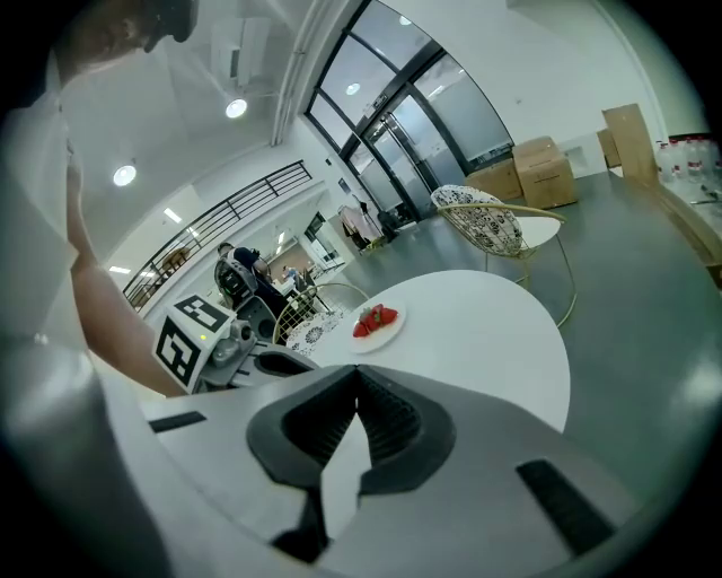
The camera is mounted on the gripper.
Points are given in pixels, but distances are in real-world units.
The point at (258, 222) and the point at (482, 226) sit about 4.88 meters from each other.
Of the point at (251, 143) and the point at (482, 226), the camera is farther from the point at (251, 143).
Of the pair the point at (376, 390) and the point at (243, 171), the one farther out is the point at (243, 171).
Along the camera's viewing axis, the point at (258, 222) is 4.01 meters out.
